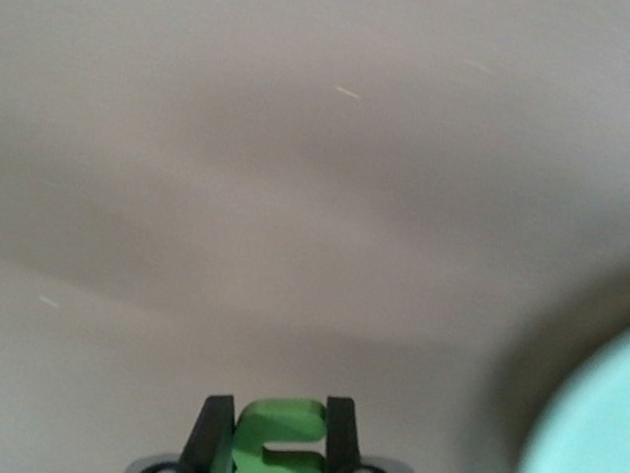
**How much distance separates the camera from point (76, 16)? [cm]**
Approx. 19.3 cm.

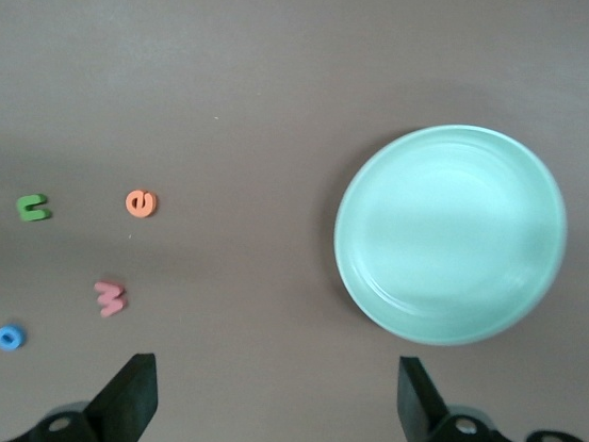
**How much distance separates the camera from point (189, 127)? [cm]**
Approx. 37.3 cm.

